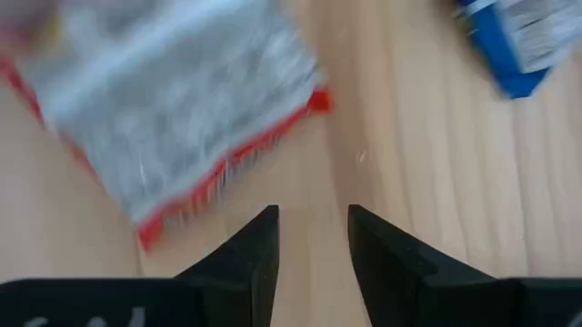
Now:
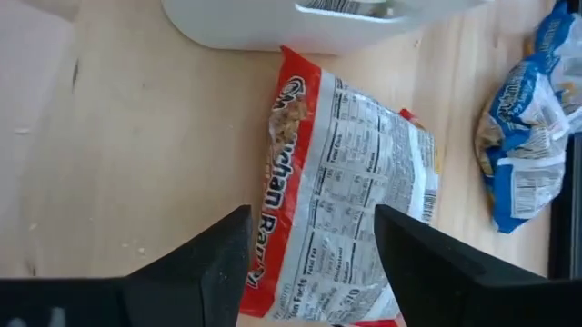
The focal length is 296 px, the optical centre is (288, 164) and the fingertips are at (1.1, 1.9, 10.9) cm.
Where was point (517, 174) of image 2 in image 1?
[507, 13]
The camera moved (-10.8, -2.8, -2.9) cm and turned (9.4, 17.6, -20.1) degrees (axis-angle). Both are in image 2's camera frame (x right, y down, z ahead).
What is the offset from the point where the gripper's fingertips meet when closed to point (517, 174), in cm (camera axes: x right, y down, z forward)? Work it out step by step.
Same point in image 1: (507, 13)
Lens distortion: small
Without the rotation = (507, 13) rotated by (-9.4, -17.6, 20.1) degrees = (406, 140)
Parallax in x = 406 − 517 = -111 px
Pixels from centre = 406 − 288 = 118 px
Depth = (focal length × move right − pixels from centre × move ahead) ÷ parallax = (296 × (-10.8) − 118 × (-2.9)) ÷ (-111) = (-3196.8 − (-342.2)) ÷ (-111) = -2854.6 ÷ (-111) = 25.7 cm
Right of the camera ≈ 20.2 cm
Down from the camera ≈ 0.9 cm
From the fingertips = (right, down, depth) − fingertips = (20.2, 0.9, 25.7) − (1.1, 1.9, 10.9) = (19.1, -1.0, 14.8) cm
Between the fingers? no
